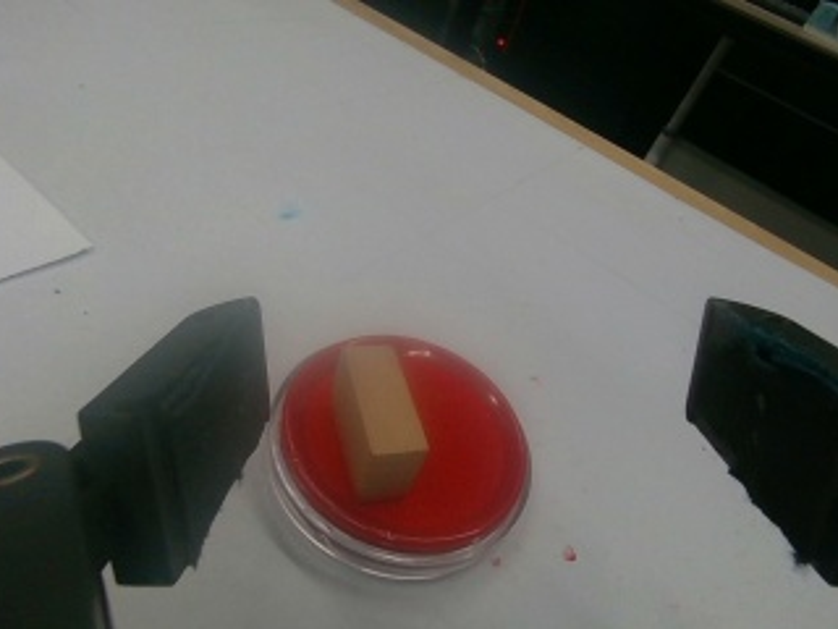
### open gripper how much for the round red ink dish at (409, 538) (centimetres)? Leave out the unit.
7.7

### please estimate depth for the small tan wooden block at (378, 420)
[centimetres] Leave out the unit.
14.1

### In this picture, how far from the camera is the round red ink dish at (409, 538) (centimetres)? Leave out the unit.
14.5

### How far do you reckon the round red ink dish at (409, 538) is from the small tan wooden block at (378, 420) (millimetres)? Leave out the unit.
32

